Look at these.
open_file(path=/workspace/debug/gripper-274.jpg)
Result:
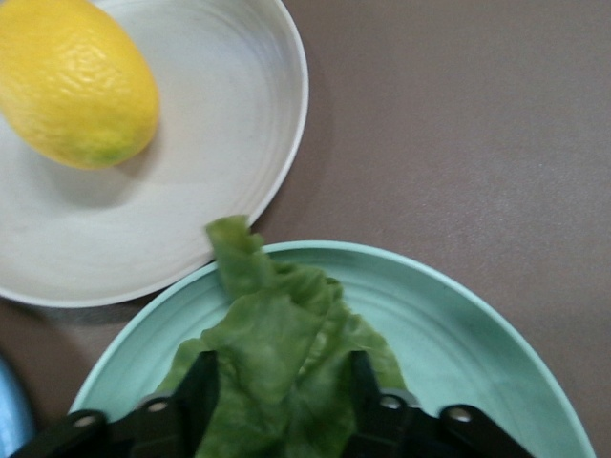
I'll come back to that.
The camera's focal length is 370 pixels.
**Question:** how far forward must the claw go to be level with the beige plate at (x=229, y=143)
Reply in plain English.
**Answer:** 3.5 centimeters.

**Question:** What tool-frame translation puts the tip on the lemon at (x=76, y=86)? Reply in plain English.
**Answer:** That's 7.7 centimeters to the left, 11.7 centimeters up and 1.1 centimeters back.

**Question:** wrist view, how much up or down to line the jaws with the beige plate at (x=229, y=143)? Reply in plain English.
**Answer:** Moving 10.0 centimeters up aligns it.

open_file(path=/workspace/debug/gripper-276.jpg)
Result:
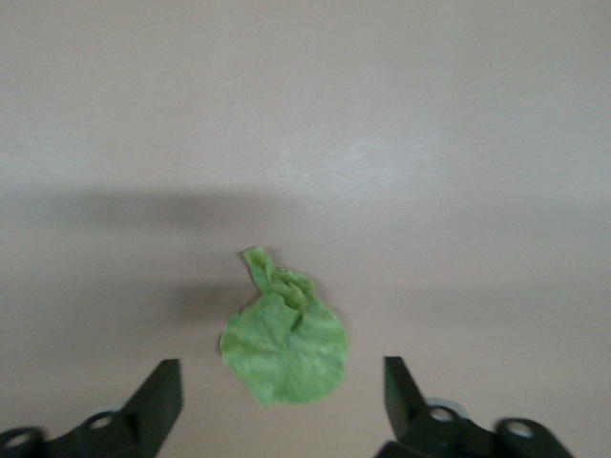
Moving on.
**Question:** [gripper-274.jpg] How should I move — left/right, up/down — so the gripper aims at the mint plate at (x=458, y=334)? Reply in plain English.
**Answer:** The offset is 7.3 centimeters to the right and 1.8 centimeters up.

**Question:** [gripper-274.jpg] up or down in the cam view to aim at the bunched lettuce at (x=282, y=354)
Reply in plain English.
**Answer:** In the picture, up.

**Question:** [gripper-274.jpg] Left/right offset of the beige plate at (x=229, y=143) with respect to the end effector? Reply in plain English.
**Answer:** I'd say 2.8 centimeters to the left.

